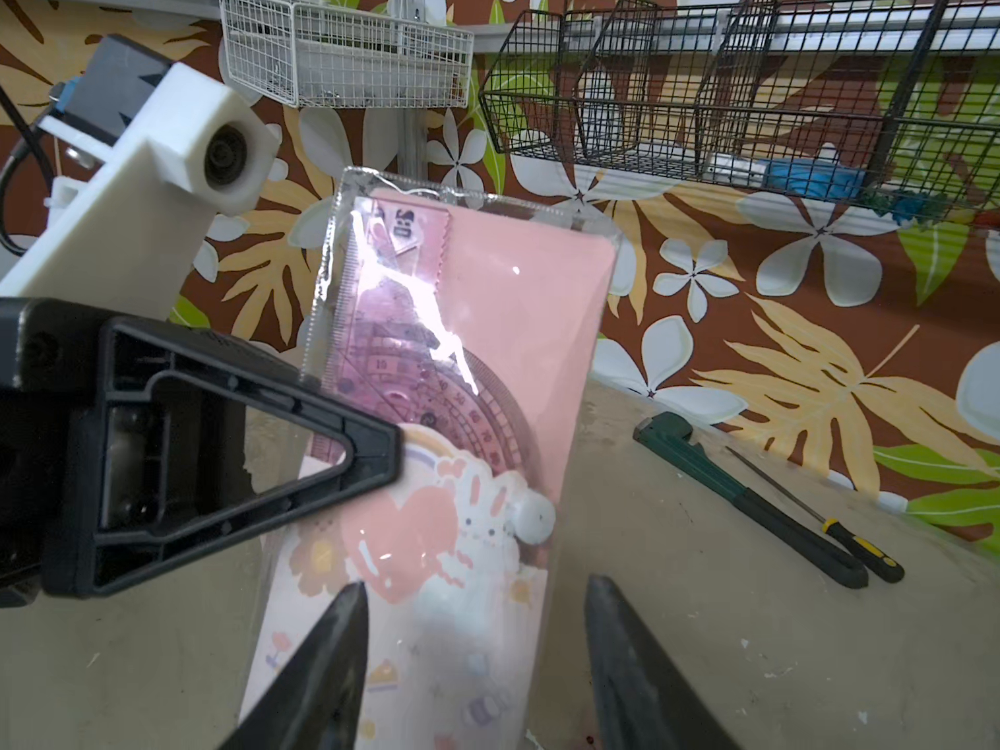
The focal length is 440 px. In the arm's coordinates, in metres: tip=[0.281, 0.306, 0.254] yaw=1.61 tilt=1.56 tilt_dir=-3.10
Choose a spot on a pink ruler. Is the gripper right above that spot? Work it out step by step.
Pink ruler: pixel (384, 281)
Where the gripper would land: (469, 716)
Error right in the picture ≈ -0.030 m
Error up in the picture ≈ 0.064 m
Picture right, in the arm's axes = (cos(yaw), sin(yaw)) = (cos(1.61), sin(1.61)) = (-0.039, 0.999)
Picture up, in the arm's axes = (-sin(yaw), cos(yaw)) = (-0.999, -0.039)
Move = error right × picture right + error up × picture up = -0.030 × (-0.039, 0.999) + 0.064 × (-0.999, -0.039) = (-0.063, -0.032) m
Goal = tip + move = (0.281, 0.306) + (-0.063, -0.032) = (0.218, 0.274) m
Length of the move = √((-0.063)² + (-0.032)²) = 0.071 m
Lined up (within 0.02 m)? 0.071 ≥ 0.02, so no
